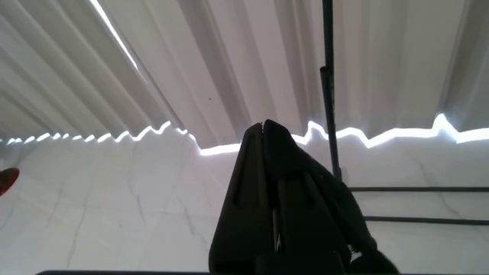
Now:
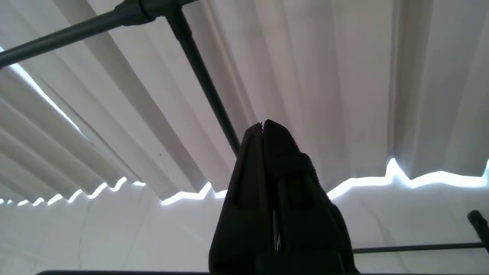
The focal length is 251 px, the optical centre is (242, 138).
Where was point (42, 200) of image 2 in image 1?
[93, 137]
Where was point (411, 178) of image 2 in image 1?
[460, 131]
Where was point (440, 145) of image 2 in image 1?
out of view
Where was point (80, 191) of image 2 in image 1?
[127, 132]
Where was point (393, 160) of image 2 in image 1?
[442, 114]
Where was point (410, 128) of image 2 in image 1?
[470, 74]
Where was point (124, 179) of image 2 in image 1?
[169, 123]
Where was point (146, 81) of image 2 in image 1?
[215, 12]
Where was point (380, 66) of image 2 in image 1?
[453, 0]
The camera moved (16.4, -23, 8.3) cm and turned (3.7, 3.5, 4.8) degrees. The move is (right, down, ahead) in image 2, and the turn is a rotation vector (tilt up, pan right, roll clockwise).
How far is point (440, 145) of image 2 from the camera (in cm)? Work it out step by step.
Match in image 1: out of view, so can't triangulate
Depth by eye ≈ 102.1 cm
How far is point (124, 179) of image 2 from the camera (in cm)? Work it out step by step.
Match in image 1: (169, 123)
Lens distortion: small
Without the rotation = (169, 123) rotated by (-3.7, -3.5, -4.8) degrees = (152, 146)
Shift in y = 146 - 179 = -33 px
Pixels from centre = 146 - 138 = 8 px
Depth = (focal length × move down - pixels from centre × move ahead) / shift = (251 × (-23) - 8 × 8.3) / (-33) = (-5773 - 66.4) / (-33) = -5839.4 / (-33) = 177.0 cm
